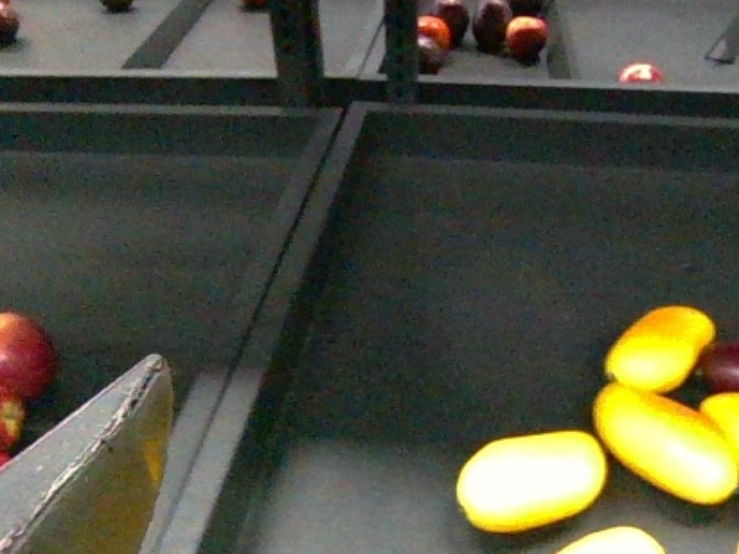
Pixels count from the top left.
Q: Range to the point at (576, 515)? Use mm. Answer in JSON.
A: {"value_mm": 524}
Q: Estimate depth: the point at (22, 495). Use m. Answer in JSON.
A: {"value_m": 0.075}
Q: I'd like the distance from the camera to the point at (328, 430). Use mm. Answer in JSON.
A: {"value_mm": 608}
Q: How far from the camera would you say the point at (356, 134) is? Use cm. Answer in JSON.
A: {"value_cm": 87.9}
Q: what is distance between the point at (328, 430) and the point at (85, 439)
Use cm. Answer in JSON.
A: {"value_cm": 53.8}
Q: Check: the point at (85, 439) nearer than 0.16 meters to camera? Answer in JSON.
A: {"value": true}
